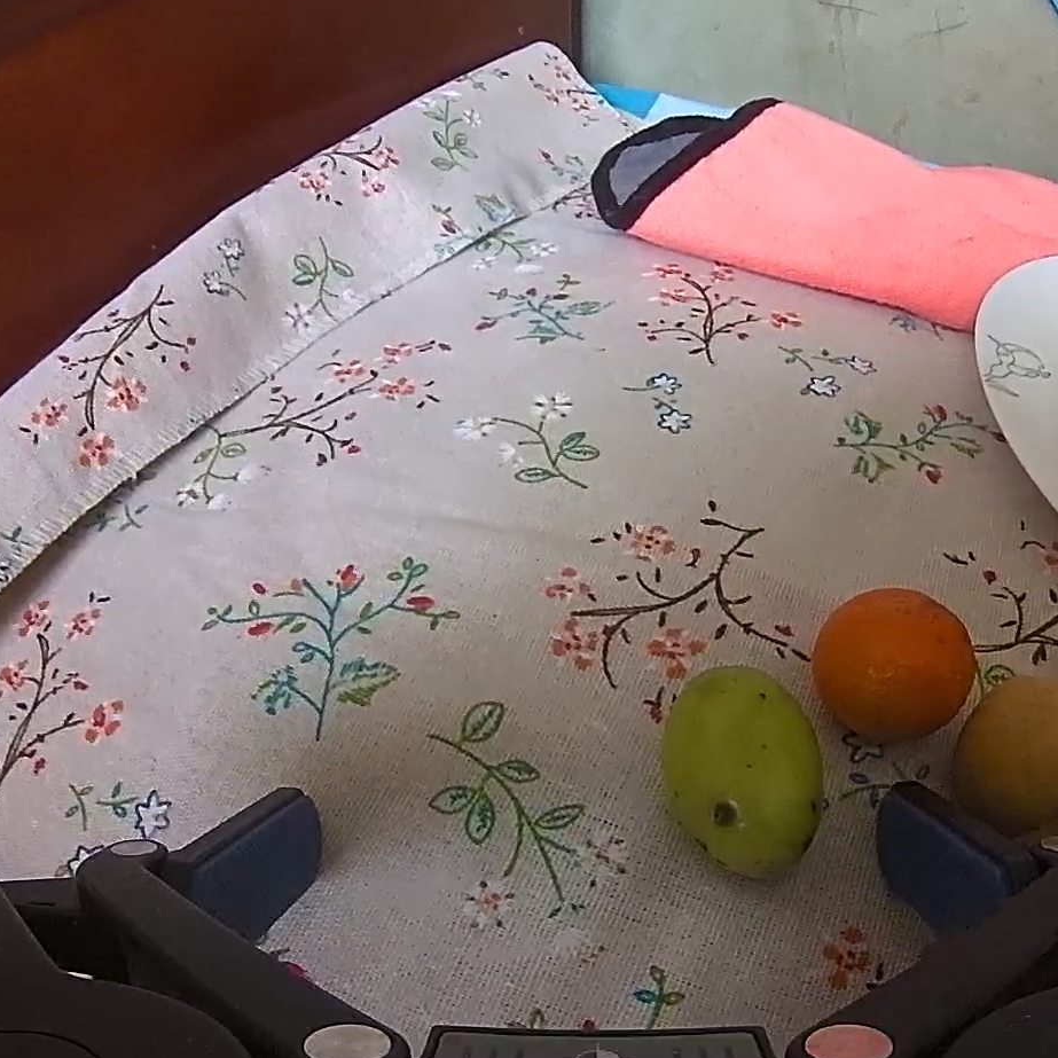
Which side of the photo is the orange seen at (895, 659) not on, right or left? Left
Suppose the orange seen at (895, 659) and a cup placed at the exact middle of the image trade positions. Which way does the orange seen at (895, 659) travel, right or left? Left
